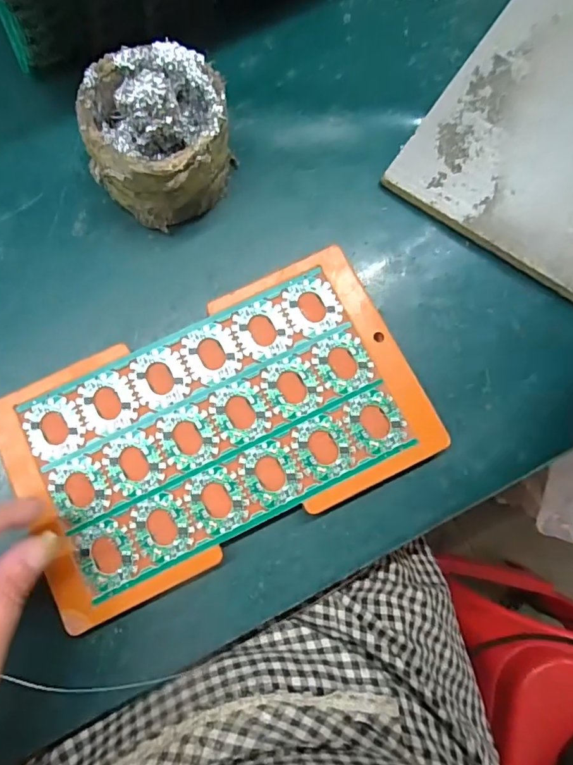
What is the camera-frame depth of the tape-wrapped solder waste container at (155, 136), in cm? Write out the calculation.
Edge pixels: (165, 40), (165, 232)
Real size parallel to the image plane ≈ 11.6 cm
Size in the image = 232 − 40 = 192 px
Focal length ≈ 460 px
Depth = focal length × real size / size in the image = 460 × 11.6 / 192 = 27.8 cm
